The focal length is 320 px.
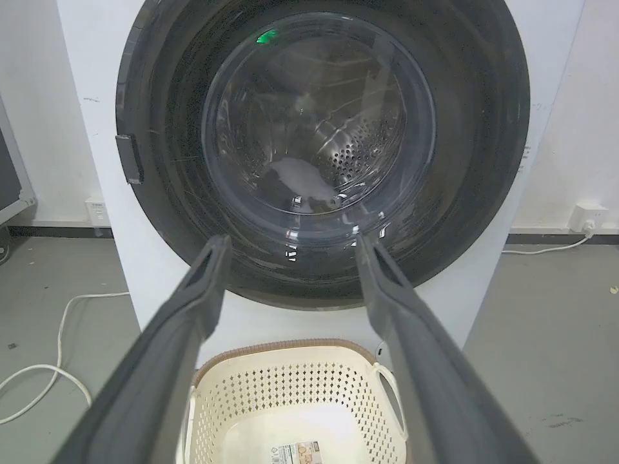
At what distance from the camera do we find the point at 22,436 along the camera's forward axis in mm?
524

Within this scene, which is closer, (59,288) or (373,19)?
(373,19)

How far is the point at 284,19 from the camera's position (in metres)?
0.345

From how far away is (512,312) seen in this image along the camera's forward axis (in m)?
0.853

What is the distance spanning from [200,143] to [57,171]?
0.903m

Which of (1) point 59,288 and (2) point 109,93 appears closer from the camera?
(2) point 109,93

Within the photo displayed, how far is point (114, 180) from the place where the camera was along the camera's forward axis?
42.7cm

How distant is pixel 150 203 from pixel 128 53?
18.3 centimetres

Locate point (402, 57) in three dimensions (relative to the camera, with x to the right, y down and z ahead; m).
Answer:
(0.110, -0.207, 0.368)

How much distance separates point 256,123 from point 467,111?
0.874 feet

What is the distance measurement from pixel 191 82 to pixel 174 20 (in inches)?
2.60

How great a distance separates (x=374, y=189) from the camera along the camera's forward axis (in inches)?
19.00

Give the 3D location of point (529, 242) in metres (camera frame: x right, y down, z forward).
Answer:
(0.781, 0.039, 1.130)

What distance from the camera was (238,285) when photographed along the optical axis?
1.544ft

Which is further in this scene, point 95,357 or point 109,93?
point 95,357

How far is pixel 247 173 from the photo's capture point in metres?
0.465

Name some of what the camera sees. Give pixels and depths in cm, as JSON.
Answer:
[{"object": "steel drum", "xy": [356, 145], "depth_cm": 45.8}]

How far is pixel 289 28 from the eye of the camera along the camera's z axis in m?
0.355
